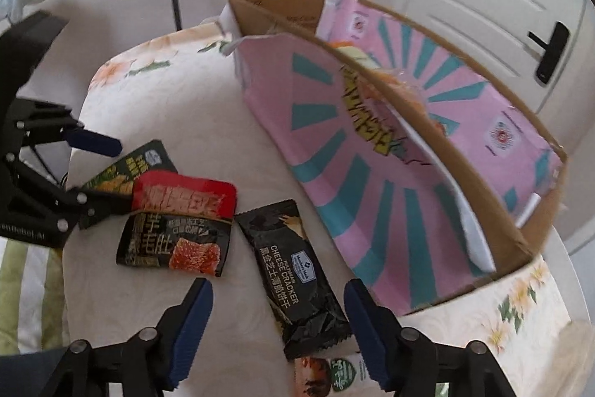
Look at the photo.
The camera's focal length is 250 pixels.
Operator: Planning a pinch grasp on the black cheese cracker packet at 297,280: how wide is it? (Unit: m)
Robot: 0.035
Operator: What is the direct line distance between the black cheese cracker packet at 297,280 and the pink box at 359,168? (Unit: m)
Robot: 0.069
Operator: What is the distance between the camera and the black cheese cracker packet at 297,280? (Unit: m)
Robot: 0.140
